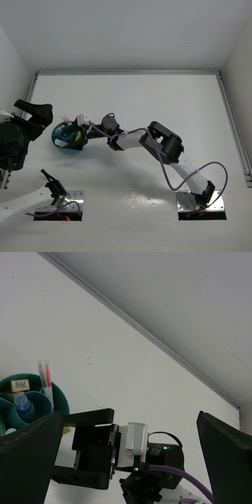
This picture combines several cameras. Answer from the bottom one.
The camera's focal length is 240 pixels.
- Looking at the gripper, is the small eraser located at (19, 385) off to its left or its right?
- left
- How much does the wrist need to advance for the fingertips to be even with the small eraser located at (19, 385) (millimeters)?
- about 209 mm
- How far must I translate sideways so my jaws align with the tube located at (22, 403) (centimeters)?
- 17.6 cm left
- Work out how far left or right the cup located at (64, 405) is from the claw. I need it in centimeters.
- 14.5 cm left
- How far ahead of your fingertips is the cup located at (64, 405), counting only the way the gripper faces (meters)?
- about 0.199 m
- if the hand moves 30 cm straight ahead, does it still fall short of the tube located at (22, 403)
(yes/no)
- no
